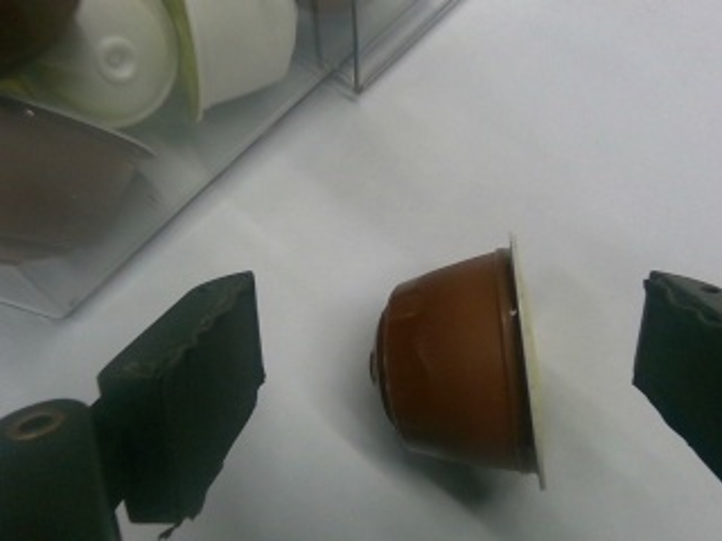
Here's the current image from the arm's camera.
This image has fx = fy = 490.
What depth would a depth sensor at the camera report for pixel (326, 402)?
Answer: 127 millimeters
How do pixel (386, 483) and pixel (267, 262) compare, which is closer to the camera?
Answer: pixel (386, 483)
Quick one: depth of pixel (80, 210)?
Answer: 120 millimeters
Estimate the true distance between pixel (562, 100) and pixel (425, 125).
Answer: 49 millimeters
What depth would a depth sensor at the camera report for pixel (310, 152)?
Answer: 155 millimeters
